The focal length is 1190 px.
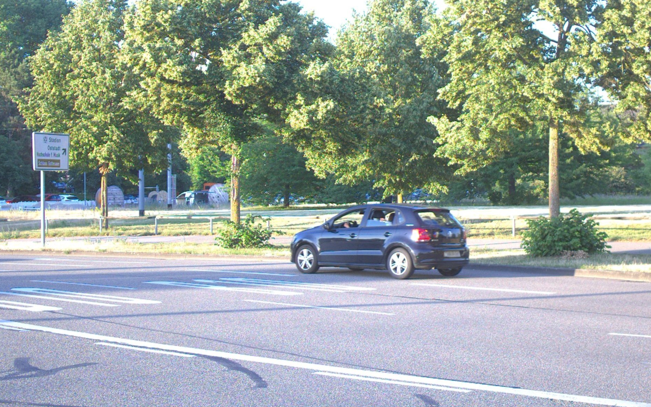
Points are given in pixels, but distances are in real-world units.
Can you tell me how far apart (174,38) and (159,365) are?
22866 millimetres

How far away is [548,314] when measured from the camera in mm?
15811

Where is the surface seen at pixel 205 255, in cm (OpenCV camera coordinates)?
(-312, 134, 3113)

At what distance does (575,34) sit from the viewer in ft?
90.3

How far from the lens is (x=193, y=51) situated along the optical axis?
33.2 meters

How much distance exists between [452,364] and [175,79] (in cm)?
2177

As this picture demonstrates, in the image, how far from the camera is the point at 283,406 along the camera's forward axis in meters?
8.68

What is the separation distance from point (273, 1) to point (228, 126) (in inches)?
153

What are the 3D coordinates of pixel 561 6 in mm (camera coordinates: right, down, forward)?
(4872, -4054, 24658)

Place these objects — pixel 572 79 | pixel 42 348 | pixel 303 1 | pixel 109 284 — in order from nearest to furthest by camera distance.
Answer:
pixel 42 348 → pixel 109 284 → pixel 572 79 → pixel 303 1

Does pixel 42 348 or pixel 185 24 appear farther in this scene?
pixel 185 24

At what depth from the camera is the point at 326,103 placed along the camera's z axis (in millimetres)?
32111

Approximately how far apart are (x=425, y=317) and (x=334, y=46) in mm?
18992

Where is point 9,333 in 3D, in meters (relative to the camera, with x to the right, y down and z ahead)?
(-3.47, 1.42, 13.09)

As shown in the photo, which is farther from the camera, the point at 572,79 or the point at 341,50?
the point at 341,50

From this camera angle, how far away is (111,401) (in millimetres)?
8861

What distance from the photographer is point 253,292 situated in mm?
19295

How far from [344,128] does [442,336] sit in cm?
2103

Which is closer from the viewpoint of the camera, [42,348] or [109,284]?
[42,348]

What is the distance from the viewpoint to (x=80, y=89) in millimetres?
45715

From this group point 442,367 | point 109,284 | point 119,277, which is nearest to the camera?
point 442,367

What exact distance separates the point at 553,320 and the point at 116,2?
32892 mm

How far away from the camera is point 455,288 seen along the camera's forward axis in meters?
20.3
